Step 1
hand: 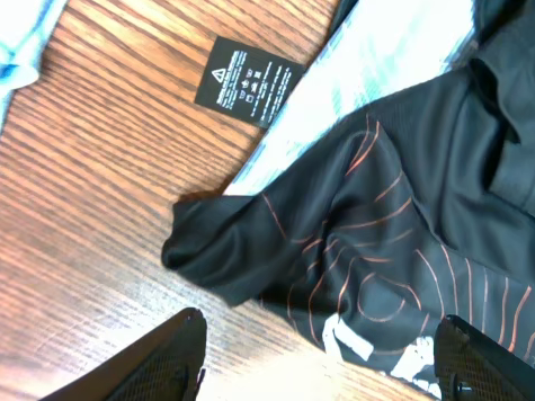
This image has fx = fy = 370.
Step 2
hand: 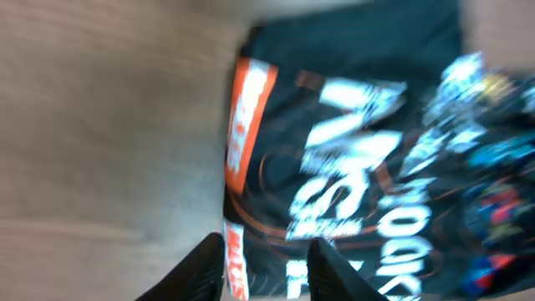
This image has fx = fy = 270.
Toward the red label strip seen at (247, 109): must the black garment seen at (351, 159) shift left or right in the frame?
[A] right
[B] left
[B]
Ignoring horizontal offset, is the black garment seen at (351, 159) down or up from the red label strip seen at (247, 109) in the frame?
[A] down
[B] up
[A]
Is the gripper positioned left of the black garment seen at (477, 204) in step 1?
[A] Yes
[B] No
[A]
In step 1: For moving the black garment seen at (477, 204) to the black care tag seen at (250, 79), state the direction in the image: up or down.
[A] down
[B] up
[B]
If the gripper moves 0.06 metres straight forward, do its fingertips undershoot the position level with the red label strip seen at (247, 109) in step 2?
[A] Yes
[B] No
[A]
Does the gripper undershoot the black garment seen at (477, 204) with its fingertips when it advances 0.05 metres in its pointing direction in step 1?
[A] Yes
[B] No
[A]
